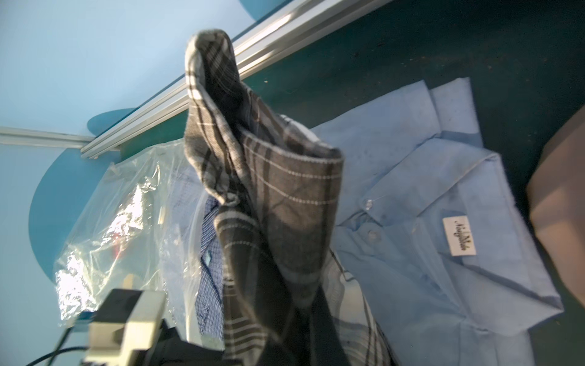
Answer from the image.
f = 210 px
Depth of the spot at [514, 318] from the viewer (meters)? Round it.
Approx. 0.18 meters
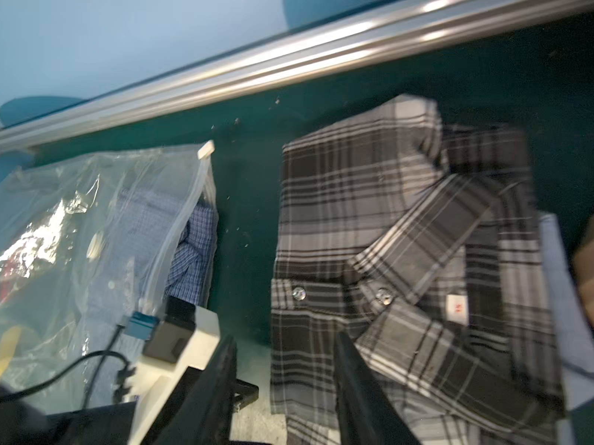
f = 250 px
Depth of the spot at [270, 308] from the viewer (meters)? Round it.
Approx. 0.31 meters
